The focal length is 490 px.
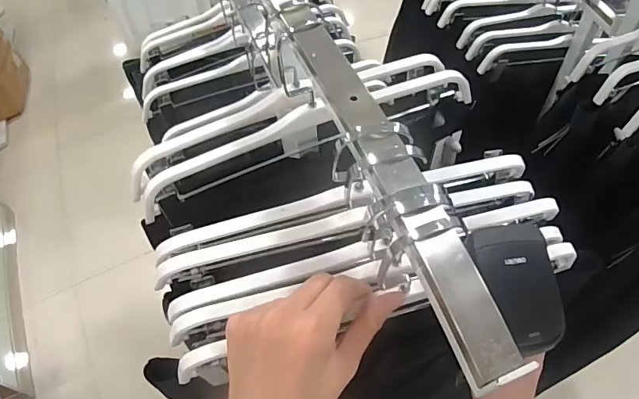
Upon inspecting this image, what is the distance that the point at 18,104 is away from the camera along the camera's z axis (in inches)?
93.05

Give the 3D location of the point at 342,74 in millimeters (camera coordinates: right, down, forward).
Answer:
(15, -87, 325)

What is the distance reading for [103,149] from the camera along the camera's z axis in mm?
2247

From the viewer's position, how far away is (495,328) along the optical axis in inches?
8.83

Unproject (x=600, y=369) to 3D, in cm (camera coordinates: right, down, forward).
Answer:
(100.5, 55.5, 142.6)

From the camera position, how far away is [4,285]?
69.45 inches

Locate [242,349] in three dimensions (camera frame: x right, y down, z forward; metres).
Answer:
(-0.050, 0.096, 0.299)

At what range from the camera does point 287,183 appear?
575 mm

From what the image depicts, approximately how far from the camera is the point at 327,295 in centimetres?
29.7

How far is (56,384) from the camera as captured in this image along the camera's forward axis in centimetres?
169.4

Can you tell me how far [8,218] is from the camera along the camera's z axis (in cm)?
195.3

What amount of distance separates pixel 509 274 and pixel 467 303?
0.102 metres

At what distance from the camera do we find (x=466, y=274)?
0.785 feet
